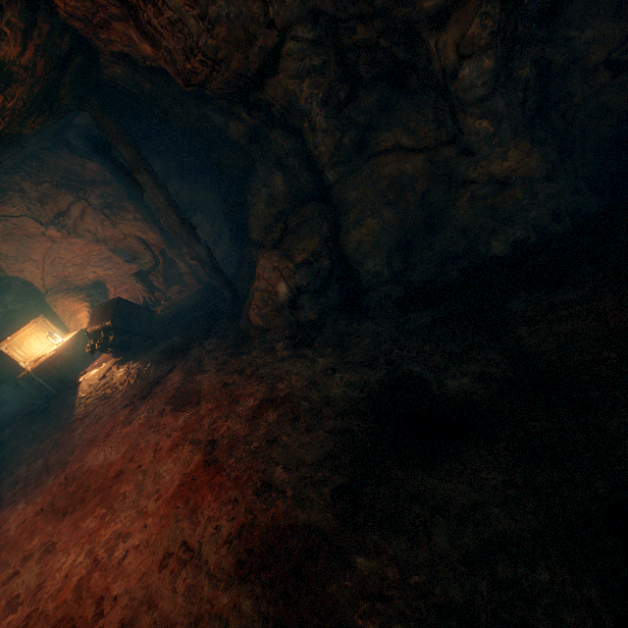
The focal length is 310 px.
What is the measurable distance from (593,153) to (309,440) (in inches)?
202

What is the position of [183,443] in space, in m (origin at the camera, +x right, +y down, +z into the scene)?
(-1.61, 1.59, 3.86)

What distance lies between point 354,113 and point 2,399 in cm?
1306

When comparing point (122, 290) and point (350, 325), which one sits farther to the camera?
point (122, 290)

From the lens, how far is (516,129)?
3807 millimetres

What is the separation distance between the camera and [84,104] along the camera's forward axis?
17.1ft

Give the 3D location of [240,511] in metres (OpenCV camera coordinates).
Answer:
(-0.62, 1.68, 2.66)

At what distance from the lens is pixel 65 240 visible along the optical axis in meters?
10.6

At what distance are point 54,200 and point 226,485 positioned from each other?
11163 millimetres

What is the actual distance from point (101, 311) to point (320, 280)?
271 inches

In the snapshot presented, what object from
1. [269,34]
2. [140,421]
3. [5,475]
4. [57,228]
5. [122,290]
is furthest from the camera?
[122,290]

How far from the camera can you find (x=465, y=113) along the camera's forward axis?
147 inches

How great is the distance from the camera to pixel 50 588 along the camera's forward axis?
118 inches

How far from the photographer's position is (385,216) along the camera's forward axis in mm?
4645

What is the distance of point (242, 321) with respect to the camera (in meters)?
5.63

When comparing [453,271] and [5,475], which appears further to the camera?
[5,475]

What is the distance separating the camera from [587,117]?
13.5 feet

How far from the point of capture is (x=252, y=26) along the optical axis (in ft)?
11.7

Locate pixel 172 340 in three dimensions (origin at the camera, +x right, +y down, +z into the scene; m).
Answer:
(-3.17, 0.58, 7.03)

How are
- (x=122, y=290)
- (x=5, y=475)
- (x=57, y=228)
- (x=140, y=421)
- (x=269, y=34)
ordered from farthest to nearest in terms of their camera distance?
(x=122, y=290)
(x=57, y=228)
(x=5, y=475)
(x=140, y=421)
(x=269, y=34)

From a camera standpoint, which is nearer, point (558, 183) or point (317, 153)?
point (558, 183)

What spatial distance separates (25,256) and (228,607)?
43.0 feet

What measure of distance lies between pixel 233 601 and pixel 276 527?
1.62 feet
